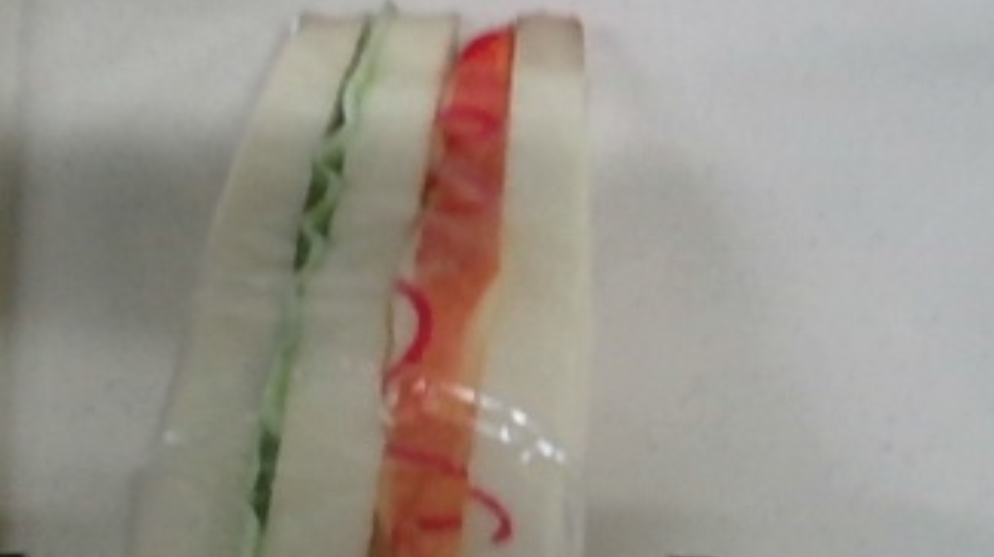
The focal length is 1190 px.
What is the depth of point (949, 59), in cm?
19.5
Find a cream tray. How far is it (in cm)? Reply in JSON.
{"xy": [928, 65], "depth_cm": 19.5}
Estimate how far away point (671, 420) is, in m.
0.203
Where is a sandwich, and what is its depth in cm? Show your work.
Location: (362, 463)
Edge pixels: (154, 444), (581, 508)
Span in pixels = √((581 - 154)² + (508 - 444)²) = 432 px
Actual span ≈ 5.2 cm
Distance = focal length · actual span / span in pixels = 1190 · 5.2 / 432 = 14.3 cm
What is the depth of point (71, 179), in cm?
20.3
